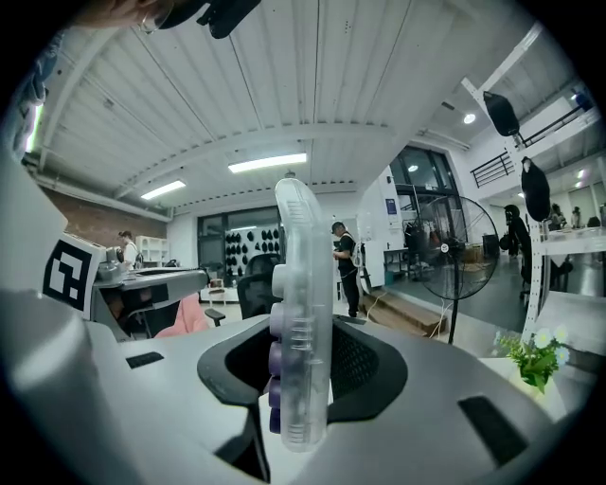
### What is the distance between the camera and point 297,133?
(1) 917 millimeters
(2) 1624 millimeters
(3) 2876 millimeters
2

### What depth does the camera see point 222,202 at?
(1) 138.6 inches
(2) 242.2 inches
1

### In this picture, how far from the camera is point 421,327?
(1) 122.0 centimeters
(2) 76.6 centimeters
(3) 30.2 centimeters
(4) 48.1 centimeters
1

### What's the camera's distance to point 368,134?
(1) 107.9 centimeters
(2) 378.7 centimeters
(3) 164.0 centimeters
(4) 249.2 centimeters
3

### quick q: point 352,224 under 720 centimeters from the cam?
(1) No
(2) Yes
2

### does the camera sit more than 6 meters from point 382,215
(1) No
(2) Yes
1

